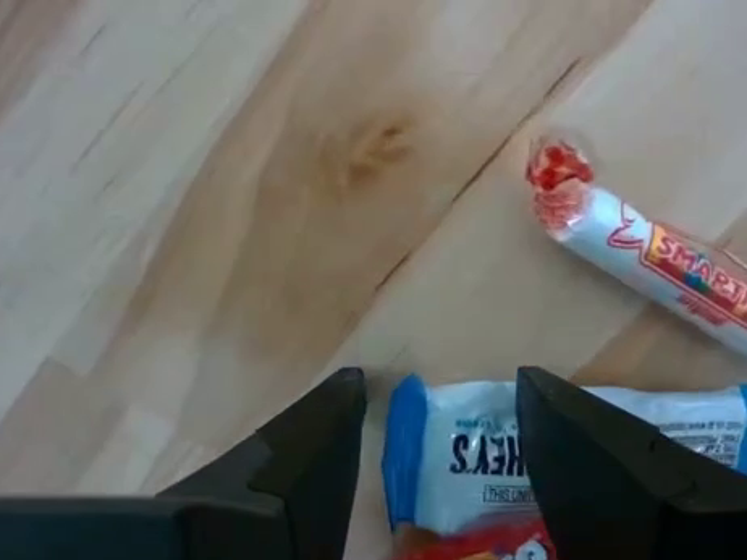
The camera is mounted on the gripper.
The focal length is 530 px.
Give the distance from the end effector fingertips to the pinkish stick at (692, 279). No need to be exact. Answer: around 5 centimeters
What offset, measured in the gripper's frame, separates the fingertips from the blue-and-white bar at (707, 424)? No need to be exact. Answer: right by 6 centimeters; down by 1 centimeter; back by 0 centimeters
